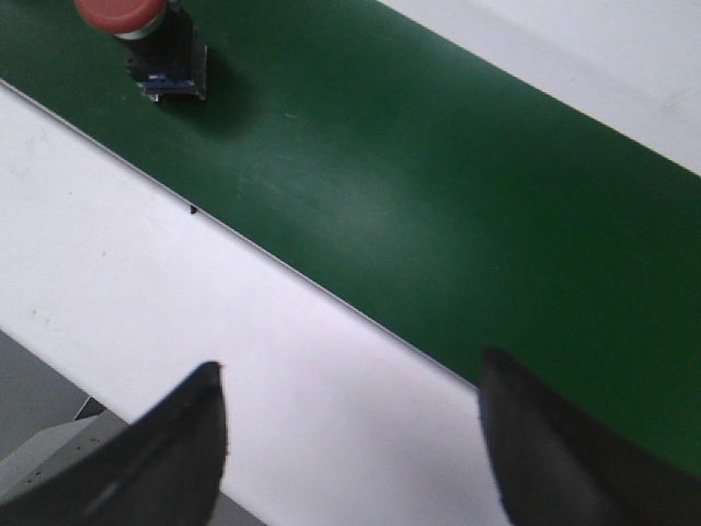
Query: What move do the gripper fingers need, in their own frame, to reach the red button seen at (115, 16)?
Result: left by 4.0 in, then up by 3.2 in, then forward by 5.9 in
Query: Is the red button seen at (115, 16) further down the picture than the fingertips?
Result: no
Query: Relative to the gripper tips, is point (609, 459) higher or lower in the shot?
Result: lower
